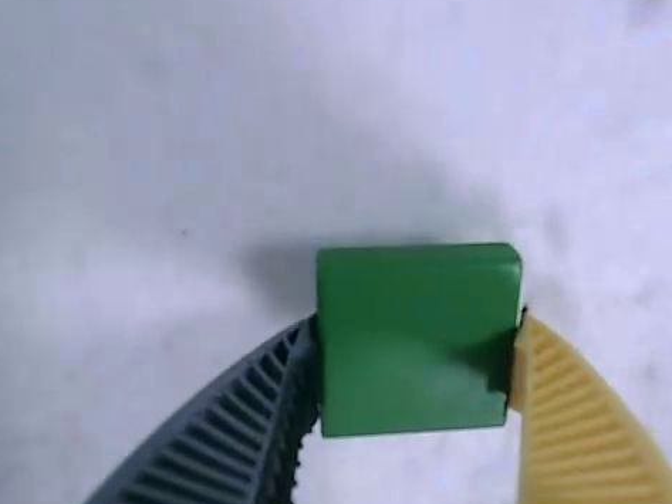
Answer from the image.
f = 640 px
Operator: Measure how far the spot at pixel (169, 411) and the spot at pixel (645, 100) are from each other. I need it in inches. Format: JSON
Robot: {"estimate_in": 4.8}
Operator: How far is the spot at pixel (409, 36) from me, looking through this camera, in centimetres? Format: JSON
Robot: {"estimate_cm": 11.7}
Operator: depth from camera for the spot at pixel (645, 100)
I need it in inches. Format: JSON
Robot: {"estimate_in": 4.7}
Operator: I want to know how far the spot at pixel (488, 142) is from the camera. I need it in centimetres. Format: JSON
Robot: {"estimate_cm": 12.4}
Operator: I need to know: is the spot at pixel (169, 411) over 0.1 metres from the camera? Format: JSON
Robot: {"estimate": true}
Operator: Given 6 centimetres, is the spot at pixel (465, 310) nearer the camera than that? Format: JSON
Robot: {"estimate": false}
